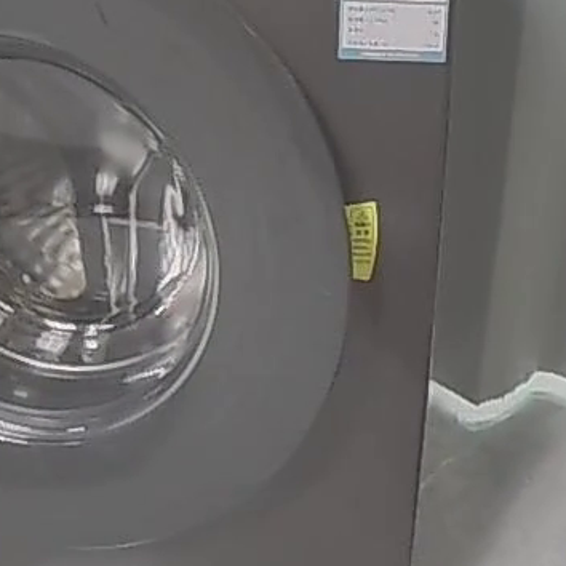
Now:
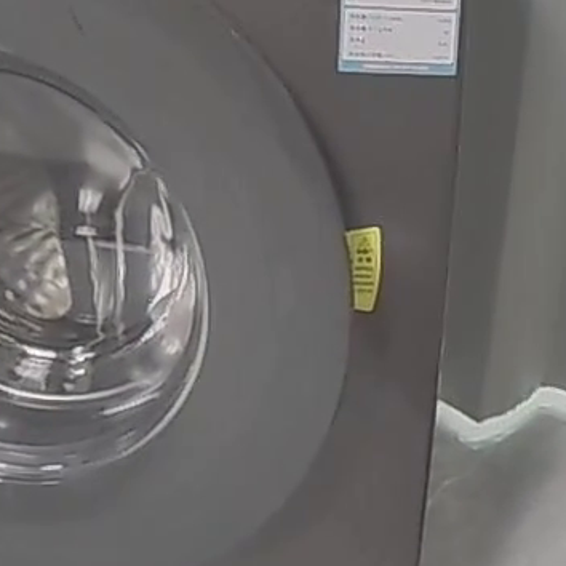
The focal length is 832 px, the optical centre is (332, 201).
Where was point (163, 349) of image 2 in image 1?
[174, 323]
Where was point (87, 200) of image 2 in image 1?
[103, 183]
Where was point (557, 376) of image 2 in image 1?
[552, 357]
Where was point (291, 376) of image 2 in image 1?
[294, 339]
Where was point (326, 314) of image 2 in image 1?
[327, 283]
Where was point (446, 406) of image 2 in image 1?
[443, 384]
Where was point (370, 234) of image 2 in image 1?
[367, 207]
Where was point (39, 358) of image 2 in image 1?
[58, 331]
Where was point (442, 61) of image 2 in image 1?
[432, 49]
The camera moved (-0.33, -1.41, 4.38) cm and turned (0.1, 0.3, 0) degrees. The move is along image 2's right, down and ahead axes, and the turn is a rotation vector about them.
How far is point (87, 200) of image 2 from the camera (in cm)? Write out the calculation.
Same point in image 1: (103, 183)
Lens distortion: too large to triangulate
Depth ≈ 54.7 cm
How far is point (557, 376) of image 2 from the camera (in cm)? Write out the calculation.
Same point in image 1: (552, 357)
Lens distortion: too large to triangulate
Depth ≈ 120.5 cm
